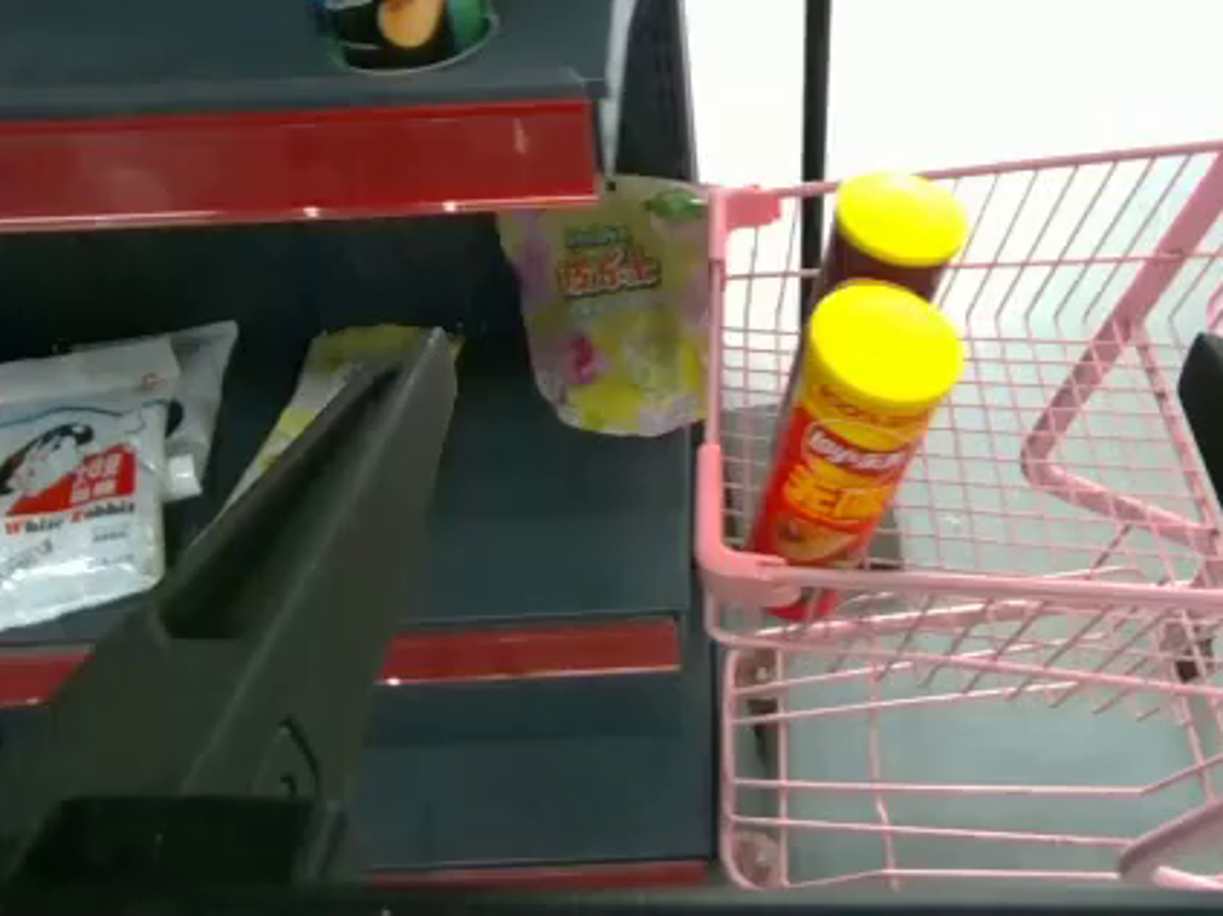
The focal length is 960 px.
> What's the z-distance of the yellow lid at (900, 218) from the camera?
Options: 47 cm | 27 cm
47 cm
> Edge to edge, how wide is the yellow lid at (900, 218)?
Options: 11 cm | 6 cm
6 cm
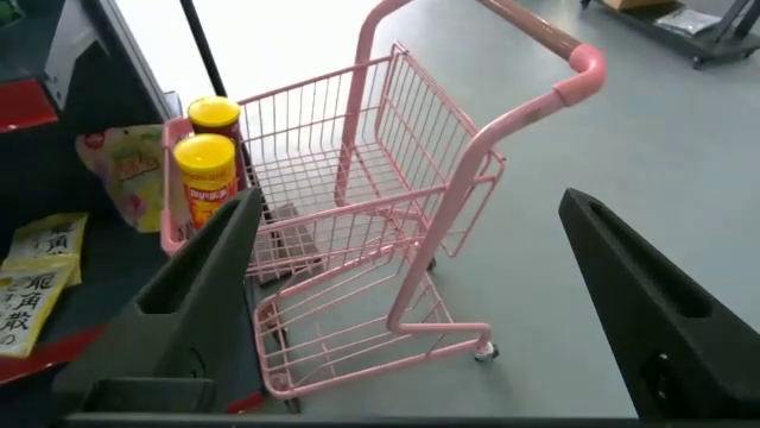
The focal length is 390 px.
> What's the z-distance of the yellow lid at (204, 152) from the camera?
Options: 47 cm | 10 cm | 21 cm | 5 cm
47 cm
